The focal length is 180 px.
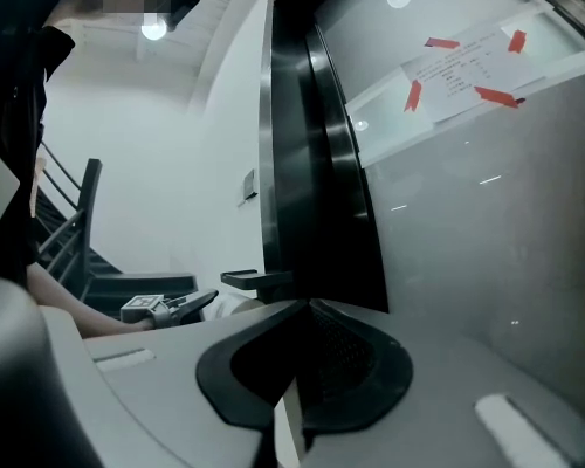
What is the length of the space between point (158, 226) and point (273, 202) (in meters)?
3.29

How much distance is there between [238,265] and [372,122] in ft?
2.32

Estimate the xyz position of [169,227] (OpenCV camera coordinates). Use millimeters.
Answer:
(-2178, -66, 2819)

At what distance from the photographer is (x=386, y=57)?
325mm

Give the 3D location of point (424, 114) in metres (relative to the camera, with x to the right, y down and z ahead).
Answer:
(0.303, -0.272, 0.286)

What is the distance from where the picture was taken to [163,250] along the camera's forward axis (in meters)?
2.74

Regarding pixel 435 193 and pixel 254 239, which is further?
pixel 254 239

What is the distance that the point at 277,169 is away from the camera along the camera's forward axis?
1.297ft

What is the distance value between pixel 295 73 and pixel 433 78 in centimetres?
48.1

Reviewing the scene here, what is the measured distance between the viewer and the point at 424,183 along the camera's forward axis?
31.6 centimetres

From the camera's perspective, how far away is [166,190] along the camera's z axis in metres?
2.85

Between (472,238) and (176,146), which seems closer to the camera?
(472,238)

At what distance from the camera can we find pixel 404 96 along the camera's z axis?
315 millimetres

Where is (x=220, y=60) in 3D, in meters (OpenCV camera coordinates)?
(-1.647, -3.614, 2.598)

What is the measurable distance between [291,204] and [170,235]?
10.595 feet

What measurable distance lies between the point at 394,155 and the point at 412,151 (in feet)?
0.15

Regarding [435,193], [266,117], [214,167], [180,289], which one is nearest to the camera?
[435,193]

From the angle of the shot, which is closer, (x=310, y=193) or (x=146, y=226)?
(x=310, y=193)

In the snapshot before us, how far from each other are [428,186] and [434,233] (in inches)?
4.04

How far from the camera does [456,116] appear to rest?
22.8cm

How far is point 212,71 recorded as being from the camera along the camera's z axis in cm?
301.3

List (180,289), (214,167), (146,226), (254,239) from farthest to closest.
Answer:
(146,226), (180,289), (214,167), (254,239)

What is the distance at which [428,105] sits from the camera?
272 mm
